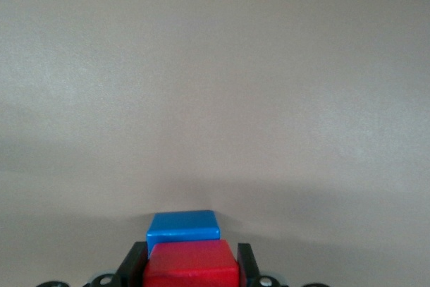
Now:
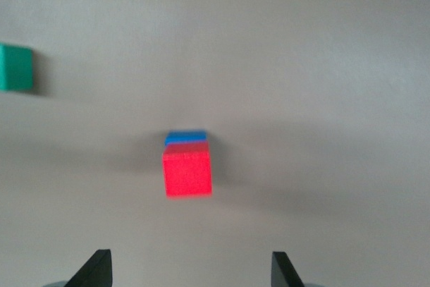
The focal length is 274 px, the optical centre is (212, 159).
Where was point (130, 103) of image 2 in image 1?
[92, 170]
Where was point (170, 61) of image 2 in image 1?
[157, 106]
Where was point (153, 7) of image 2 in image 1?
[133, 28]
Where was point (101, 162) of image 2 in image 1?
[37, 270]
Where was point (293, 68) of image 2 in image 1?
[343, 115]
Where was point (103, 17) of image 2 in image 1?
[56, 42]
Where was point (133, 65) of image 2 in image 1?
[99, 112]
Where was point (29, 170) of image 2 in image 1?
out of view
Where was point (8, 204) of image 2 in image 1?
out of view
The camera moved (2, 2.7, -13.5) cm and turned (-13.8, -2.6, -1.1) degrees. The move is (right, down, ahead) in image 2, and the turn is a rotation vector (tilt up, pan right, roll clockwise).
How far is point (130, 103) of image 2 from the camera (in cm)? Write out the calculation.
Match in image 1: (92, 170)
Lens distortion: small
Corrected for the turn = (92, 170) rotated by (13.8, 2.6, 1.1) degrees = (105, 101)
Parallax in x = 105 - 130 = -25 px
Pixels from centre = 105 - 212 = -107 px
Depth = (focal length × move right - pixels from centre × move ahead) / parallax = (274 × 2 - (-107) × (-13.5)) / (-25) = (548 - 1444.5) / (-25) = -896.5 / (-25) = 35.9 cm
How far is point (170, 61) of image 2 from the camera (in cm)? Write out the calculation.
Match in image 1: (157, 106)
Lens distortion: small
Corrected for the turn = (157, 106) rotated by (13.8, 2.6, 1.1) degrees = (168, 32)
Parallax in y = 32 - 61 = -29 px
Pixels from centre = 32 - 159 = -127 px
Depth = (focal length × move down - pixels from centre × move ahead) / parallax = (274 × 2.7 - (-127) × (-13.5)) / (-29) = (739.8 - 1714.5) / (-29) = -974.7 / (-29) = 33.6 cm
